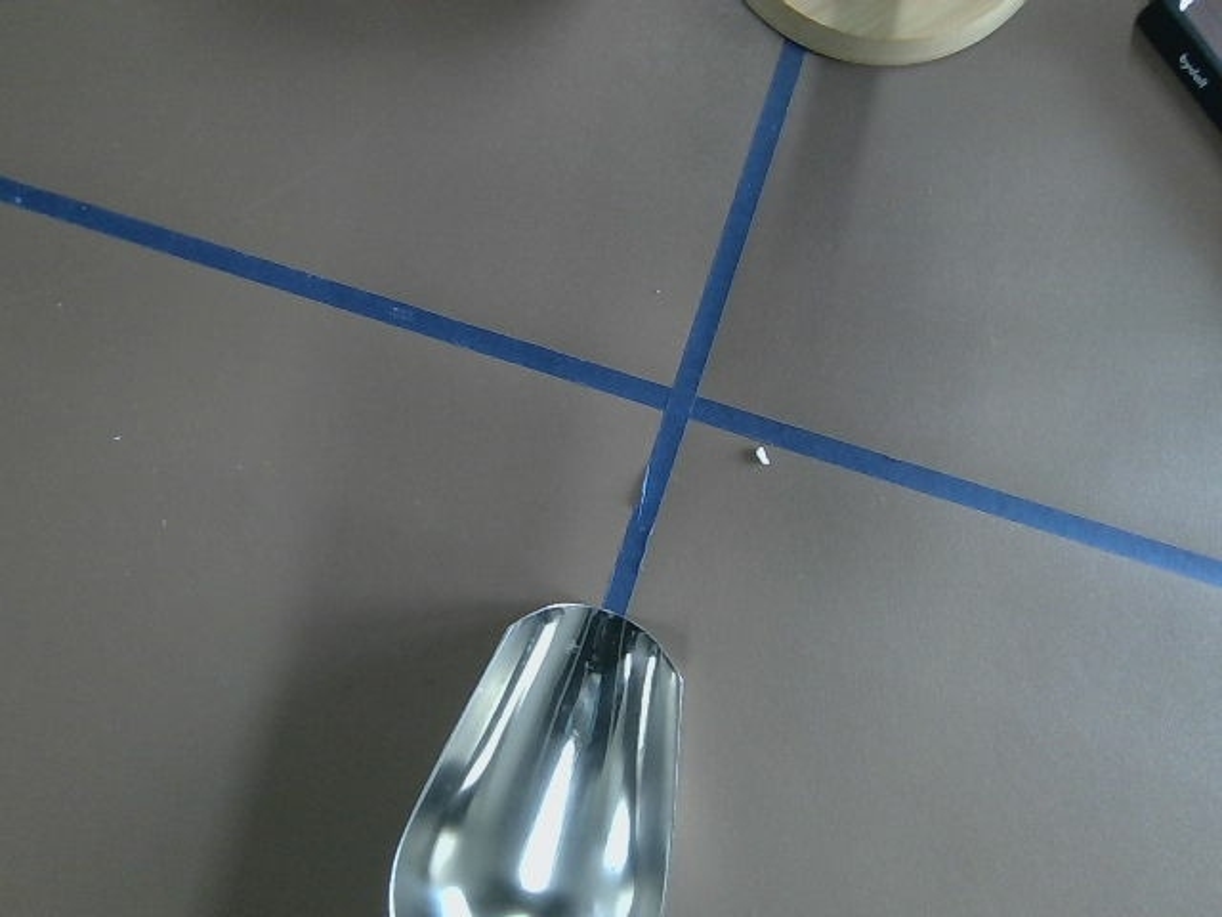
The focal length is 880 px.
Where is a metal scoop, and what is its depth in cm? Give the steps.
Position in the image: (545, 784)
Edge pixels: (439, 757), (676, 770)
Apparent size = √((676 - 439)² + (770 - 757)²) = 237 px
Real size ≈ 8.9 cm
Depth = focal length · real size / apparent size = 880 · 8.9 / 237 = 33.0 cm
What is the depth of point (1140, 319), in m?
0.361
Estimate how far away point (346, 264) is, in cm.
36.2
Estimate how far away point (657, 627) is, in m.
0.353
